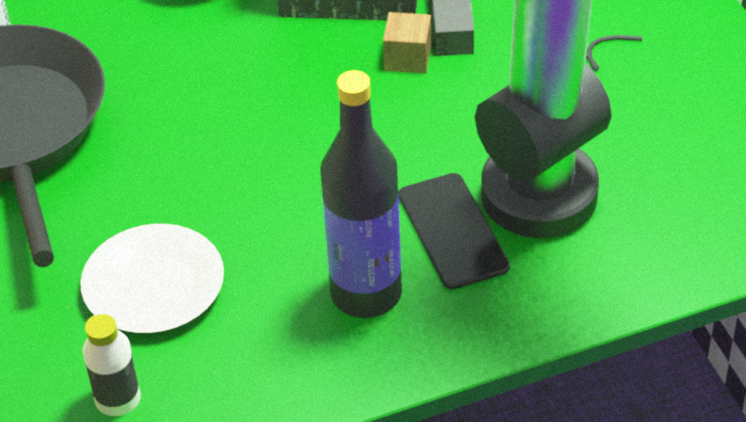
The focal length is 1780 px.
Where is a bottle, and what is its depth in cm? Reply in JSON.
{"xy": [361, 208], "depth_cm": 172.9}
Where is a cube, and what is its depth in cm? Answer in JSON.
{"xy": [407, 42], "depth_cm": 206.7}
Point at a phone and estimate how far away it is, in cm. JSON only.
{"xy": [453, 230], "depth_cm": 191.9}
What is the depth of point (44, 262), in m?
1.839
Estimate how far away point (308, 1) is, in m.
2.154
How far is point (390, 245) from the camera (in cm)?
178.7
